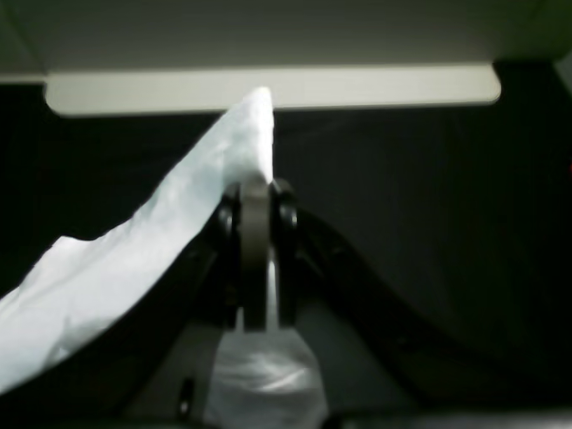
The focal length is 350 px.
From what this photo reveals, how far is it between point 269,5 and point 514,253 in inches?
13.99

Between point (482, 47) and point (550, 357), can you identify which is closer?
point (550, 357)

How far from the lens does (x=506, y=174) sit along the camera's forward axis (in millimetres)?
405

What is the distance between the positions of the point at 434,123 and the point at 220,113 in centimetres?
25.4

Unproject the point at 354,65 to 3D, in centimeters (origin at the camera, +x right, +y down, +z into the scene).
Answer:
(8.6, -19.0, 44.8)

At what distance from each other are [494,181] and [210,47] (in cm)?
35.1

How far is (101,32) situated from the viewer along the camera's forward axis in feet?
1.14

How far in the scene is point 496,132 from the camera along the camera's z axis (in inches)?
16.96

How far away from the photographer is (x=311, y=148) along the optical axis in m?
0.39

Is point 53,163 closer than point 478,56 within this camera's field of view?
Yes

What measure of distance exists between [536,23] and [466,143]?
0.18 m

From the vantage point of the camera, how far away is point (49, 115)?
1.181 feet

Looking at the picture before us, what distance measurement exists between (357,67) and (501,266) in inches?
11.16

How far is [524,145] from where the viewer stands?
42.7 cm

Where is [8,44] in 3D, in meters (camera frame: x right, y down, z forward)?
(-0.292, -0.178, 0.343)

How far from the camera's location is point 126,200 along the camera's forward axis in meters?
0.33

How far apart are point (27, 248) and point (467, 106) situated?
0.51 m

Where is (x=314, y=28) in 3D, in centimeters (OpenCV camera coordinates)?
(3.1, -20.9, 39.2)

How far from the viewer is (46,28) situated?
13.19 inches

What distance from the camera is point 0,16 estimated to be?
1.046 feet
